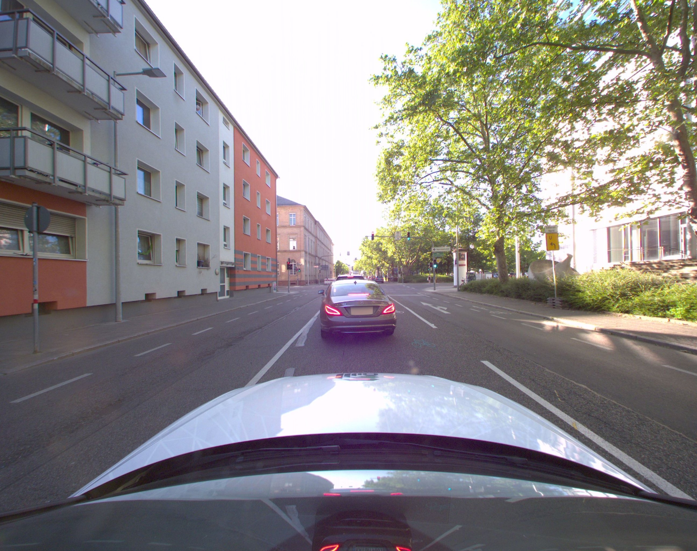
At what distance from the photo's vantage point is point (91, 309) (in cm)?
853

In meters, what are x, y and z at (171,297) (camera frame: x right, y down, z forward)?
(-8.52, 1.09, 12.25)

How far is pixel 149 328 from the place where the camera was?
8237mm

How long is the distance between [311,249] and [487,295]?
132 ft

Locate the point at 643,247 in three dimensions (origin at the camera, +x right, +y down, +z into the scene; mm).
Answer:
(23443, -2102, 21067)

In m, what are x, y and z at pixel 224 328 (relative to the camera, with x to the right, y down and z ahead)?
(-4.05, 1.70, 8.21)

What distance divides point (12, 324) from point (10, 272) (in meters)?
1.30

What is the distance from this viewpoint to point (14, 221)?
6760mm

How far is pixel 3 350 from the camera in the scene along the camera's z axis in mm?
5711

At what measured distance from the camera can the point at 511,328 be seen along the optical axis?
7445 mm

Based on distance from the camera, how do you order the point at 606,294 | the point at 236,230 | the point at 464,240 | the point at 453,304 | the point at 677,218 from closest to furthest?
the point at 677,218 < the point at 606,294 < the point at 453,304 < the point at 236,230 < the point at 464,240

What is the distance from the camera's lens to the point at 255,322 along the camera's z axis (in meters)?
9.27

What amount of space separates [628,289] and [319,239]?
55.2 metres

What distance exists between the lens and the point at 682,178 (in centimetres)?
719

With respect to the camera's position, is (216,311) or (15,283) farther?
(216,311)

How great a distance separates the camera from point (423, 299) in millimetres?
16541

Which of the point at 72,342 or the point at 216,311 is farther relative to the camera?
the point at 216,311

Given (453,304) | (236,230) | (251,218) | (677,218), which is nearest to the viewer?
(677,218)

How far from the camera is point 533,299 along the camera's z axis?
13.2 m

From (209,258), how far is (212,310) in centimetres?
412

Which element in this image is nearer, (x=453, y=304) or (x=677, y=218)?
(x=677, y=218)

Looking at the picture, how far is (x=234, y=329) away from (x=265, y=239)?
57.7 feet

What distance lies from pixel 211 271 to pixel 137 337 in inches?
333
